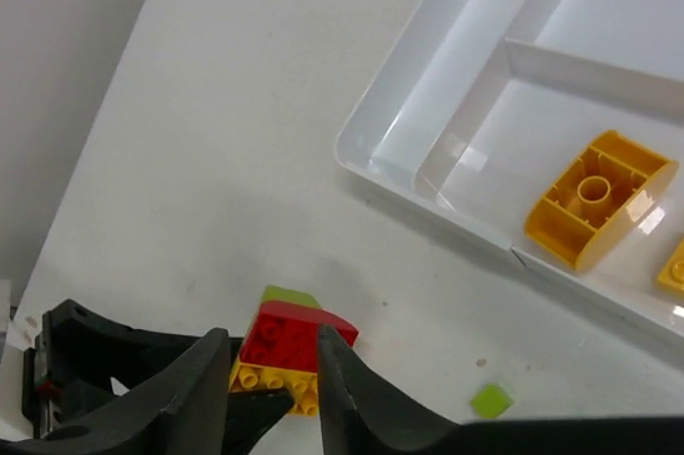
Prompt: What does the yellow block at (618, 178) measure lengthwise? Reply in plain English.
Response: Around 6.3 cm, longest side.

Prompt: what's the real distance the yellow block at (618, 178) to the tray at (513, 66)
Reply in plain English.
Response: approx 10.9 cm

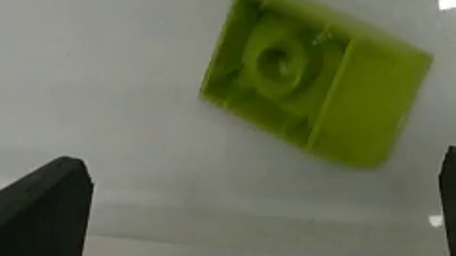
Prompt: What does the green lego at (309, 73) measure lengthwise? Reply in plain English.
Response: Around 4.9 cm, longest side.

